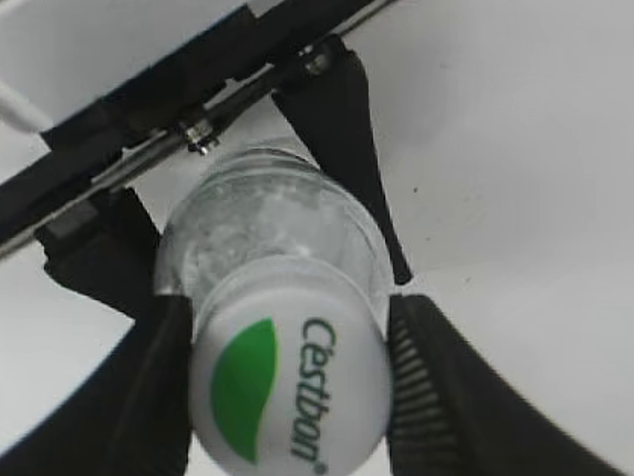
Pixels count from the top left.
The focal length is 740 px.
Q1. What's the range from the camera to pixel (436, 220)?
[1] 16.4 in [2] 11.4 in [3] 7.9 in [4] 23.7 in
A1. [2]

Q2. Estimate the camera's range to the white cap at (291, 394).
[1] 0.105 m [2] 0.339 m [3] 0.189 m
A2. [1]

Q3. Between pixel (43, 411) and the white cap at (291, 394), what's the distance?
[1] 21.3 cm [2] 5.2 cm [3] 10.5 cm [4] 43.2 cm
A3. [1]

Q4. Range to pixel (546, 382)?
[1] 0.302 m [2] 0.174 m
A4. [1]

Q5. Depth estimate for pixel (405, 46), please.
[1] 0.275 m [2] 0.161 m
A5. [1]

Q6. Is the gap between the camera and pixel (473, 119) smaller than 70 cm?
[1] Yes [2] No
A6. [1]

